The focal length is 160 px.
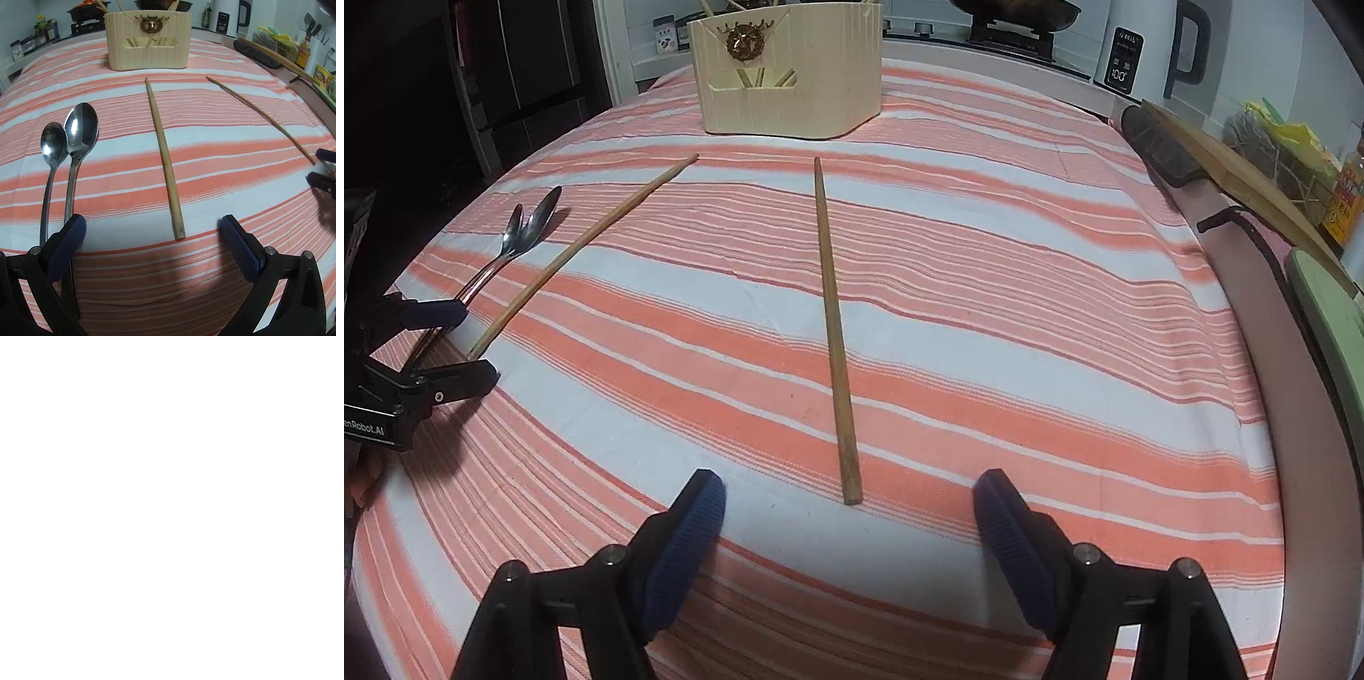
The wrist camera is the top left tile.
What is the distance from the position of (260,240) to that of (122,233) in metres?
0.11

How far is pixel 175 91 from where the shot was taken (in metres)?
0.21

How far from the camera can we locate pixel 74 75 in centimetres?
24.7

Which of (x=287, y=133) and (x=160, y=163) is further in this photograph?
(x=287, y=133)

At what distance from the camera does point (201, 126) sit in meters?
0.17

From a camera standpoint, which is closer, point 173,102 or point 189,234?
point 189,234

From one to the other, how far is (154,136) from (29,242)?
15.3 cm

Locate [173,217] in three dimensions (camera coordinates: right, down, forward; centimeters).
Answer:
(0.5, 3.6, 11.1)

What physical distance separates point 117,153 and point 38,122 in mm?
143

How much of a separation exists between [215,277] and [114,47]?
34.6cm

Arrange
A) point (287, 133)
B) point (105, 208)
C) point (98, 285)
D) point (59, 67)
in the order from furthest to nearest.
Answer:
1. point (59, 67)
2. point (287, 133)
3. point (105, 208)
4. point (98, 285)

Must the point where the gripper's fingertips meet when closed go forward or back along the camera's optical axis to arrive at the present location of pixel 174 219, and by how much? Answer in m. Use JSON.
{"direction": "back", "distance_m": 0.019}

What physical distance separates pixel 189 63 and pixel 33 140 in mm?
343

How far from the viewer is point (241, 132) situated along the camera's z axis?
0.17 m

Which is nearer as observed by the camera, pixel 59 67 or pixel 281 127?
pixel 281 127

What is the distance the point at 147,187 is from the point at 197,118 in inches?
4.06

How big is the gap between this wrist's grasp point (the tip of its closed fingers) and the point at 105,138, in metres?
0.09

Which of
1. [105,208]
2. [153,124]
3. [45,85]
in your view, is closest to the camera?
[105,208]

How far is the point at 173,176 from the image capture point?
131 millimetres

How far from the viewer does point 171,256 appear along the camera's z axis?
9.5 centimetres

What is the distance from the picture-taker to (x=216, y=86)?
239 mm

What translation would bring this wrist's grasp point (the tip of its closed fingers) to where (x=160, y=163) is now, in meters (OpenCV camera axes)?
(0.006, -0.041, 0.009)

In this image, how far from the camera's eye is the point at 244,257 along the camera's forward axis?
69mm

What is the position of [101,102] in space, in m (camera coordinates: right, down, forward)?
(-0.088, -0.089, 0.188)

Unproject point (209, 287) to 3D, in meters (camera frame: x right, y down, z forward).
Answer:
(0.030, 0.080, 0.083)

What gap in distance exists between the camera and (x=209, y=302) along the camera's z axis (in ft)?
0.25

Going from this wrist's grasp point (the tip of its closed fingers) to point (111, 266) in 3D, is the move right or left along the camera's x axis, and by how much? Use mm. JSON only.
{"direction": "left", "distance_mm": 24}
